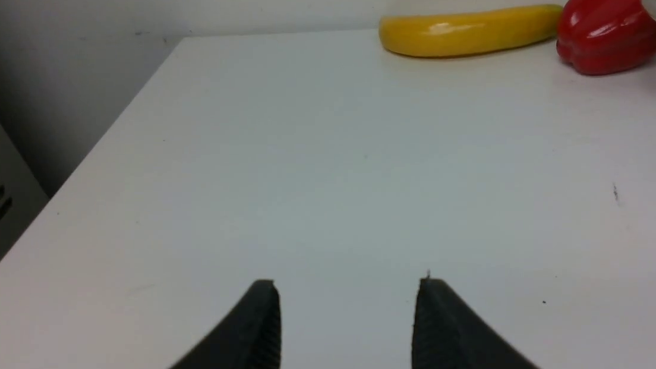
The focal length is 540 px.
### Depth of point [355, 280] from the viewer?
294 mm.

### Depth estimate for point [618, 108], please.
407 mm.

### I want to know how far point [396, 273] is from the camera.
295 mm.

### What is the distance between point [323, 235] and point [454, 276], measured point to point?
82 mm.

### Who's farther from the camera here, point [23, 42] or point [323, 235]?
Point [23, 42].

### How far away does point [447, 250] sit from the point where this was shot?
305 mm.

### How far is point [454, 276] from me, looking through this camera?
290 mm.

